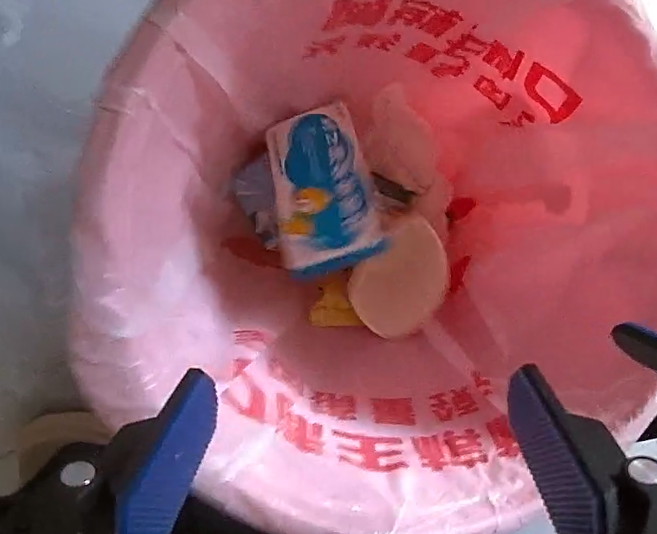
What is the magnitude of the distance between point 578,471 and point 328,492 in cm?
12.6

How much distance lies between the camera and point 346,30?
9.46 inches

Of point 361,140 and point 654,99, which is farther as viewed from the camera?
point 361,140

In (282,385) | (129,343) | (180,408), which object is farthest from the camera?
(282,385)

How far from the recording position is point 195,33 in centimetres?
14.6

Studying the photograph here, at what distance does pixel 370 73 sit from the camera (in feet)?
0.98

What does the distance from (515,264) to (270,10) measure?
8.47 inches

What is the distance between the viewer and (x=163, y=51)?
5.38 inches

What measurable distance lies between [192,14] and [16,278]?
35.6 cm

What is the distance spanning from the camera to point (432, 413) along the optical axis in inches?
10.08

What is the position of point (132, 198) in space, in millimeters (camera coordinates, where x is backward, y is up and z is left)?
(-151, 22, 64)

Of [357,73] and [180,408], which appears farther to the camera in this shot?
[357,73]

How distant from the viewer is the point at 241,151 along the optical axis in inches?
13.19

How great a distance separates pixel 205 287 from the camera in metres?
0.25

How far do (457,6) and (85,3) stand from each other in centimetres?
33.9

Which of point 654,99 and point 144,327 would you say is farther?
point 654,99

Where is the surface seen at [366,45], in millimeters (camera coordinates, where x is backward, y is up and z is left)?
(-262, 127, -20)

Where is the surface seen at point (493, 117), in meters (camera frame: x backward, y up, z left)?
(-0.292, 0.095, -0.104)

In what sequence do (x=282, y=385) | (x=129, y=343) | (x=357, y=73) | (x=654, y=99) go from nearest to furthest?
(x=129, y=343) < (x=654, y=99) < (x=282, y=385) < (x=357, y=73)

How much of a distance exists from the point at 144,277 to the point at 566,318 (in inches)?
8.32

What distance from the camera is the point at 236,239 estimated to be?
1.200 ft

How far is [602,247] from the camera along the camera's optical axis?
0.24 m

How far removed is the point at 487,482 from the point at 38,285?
0.39m
